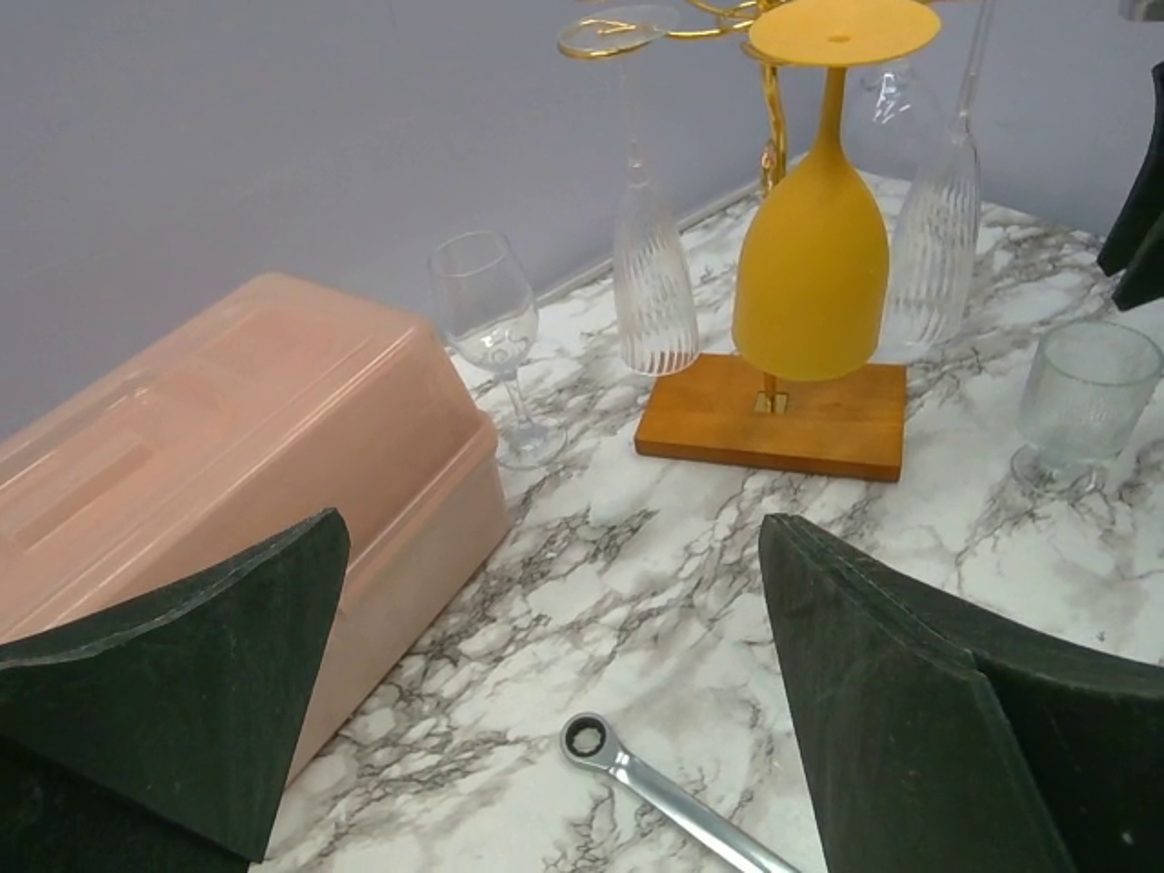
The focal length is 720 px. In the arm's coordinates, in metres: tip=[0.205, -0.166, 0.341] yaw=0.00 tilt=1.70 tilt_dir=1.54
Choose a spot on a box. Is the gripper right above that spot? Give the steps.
Box: at (301, 399)
Going straight down, the gripper lands: below the image
Offset right in the image ≈ -0.181 m
Offset up in the image ≈ 0.224 m
Image right, in the arm's axes = (cos(yaw), sin(yaw)) = (cos(0.00), sin(0.00)) = (1.000, 0.000)
Image up, in the arm's axes = (-sin(yaw), cos(yaw)) = (0.000, 1.000)
Move = offset right × image right + offset up × image up = -0.181 × (1.000, 0.000) + 0.224 × (0.000, 1.000) = (-0.181, 0.224) m
Target = tip + move = (0.205, -0.166) + (-0.181, 0.224) = (0.024, 0.058) m
Length of the move = √((-0.181)² + 0.224²) = 0.288 m
Lined up (within 0.02 m)? 0.288 ≥ 0.02, so no
